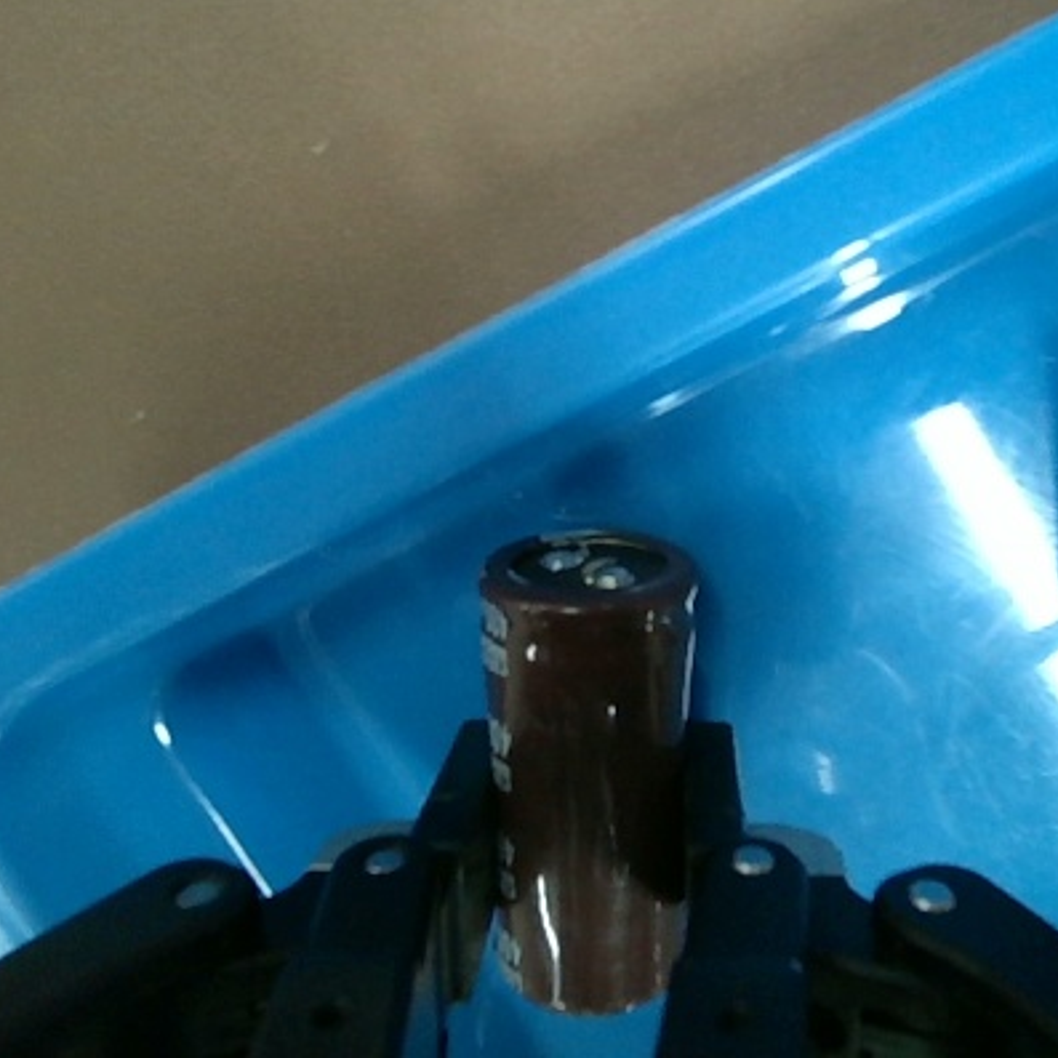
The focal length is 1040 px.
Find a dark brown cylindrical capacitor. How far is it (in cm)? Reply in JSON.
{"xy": [587, 611], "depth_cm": 12.4}
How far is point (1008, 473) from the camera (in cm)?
15.4
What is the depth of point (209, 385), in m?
0.15
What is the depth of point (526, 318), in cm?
11.9
